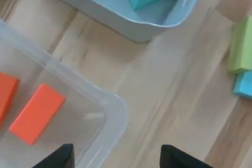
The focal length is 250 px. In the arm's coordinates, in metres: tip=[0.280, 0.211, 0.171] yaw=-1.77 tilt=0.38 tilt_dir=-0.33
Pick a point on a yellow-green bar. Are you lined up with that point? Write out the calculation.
Yellow-green bar: pixel (244, 44)
Spot straight below the gripper: (102, 135)
Error right in the image ≈ 0.161 m
Error up in the image ≈ 0.103 m
Image right, in the arm's axes = (cos(yaw), sin(yaw)) = (cos(-1.77), sin(-1.77)) = (-0.198, -0.980)
Image up, in the arm's axes = (-sin(yaw), cos(yaw)) = (0.980, -0.198)
Move = error right × image right + error up × image up = 0.161 × (-0.198, -0.980) + 0.103 × (0.980, -0.198) = (0.069, -0.178) m
New position = tip + move = (0.280, 0.211) + (0.069, -0.178) = (0.349, 0.033) m
Distance to move = √(0.069² + (-0.178)²) = 0.191 m
Lined up (within 0.02 m)? 0.191 ≥ 0.02, so no
